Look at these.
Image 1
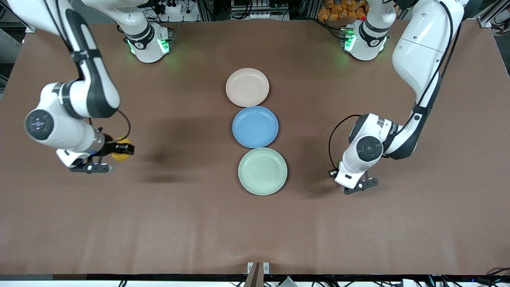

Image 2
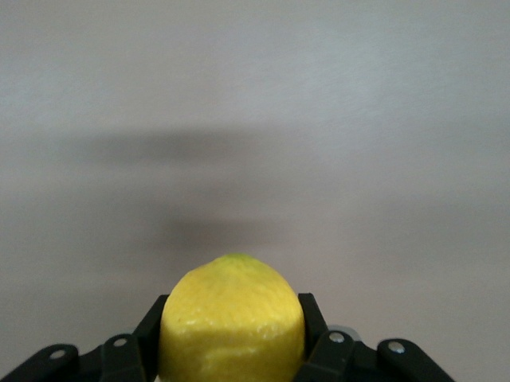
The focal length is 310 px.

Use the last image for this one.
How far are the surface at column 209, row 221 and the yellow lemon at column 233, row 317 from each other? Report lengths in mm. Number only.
193

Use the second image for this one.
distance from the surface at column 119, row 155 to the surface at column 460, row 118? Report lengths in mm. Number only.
313

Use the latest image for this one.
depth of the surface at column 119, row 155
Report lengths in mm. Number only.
286

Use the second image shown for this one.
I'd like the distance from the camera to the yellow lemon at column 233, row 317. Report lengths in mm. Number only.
112

